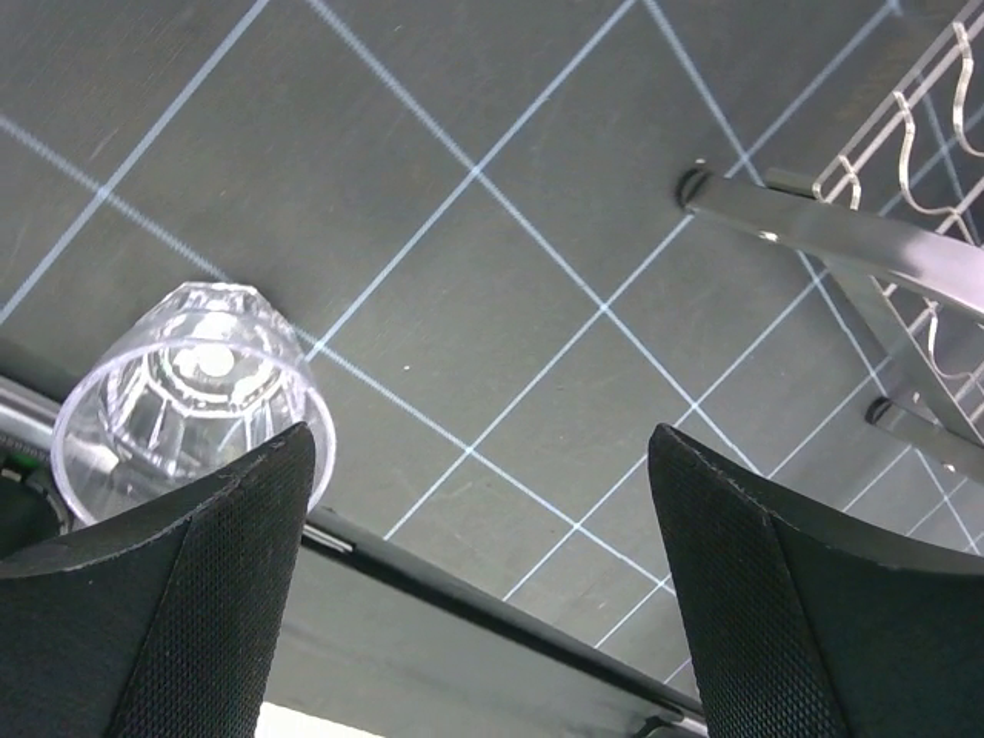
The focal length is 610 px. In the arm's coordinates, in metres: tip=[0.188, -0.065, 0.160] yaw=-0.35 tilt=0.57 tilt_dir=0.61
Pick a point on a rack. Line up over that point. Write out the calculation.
Rack: pixel (907, 268)
Going straight down, the gripper lands at: (367, 285)
Offset right in the picture ≈ 0.163 m
Offset up in the picture ≈ 0.028 m
Picture right, in the arm's axes = (cos(yaw), sin(yaw)) = (cos(-0.35), sin(-0.35)) = (0.939, -0.343)
Picture up, in the arm's axes = (-sin(yaw), cos(yaw)) = (0.343, 0.939)
Move = offset right × picture right + offset up × picture up = 0.163 × (0.939, -0.343) + 0.028 × (0.343, 0.939) = (0.163, -0.030) m
New position = tip + move = (0.188, -0.065) + (0.163, -0.030) = (0.351, -0.095) m
Length of the move = √(0.163² + (-0.030)²) = 0.166 m
Lined up before the move (within 0.02 m)? 0.166 ≥ 0.02, so no
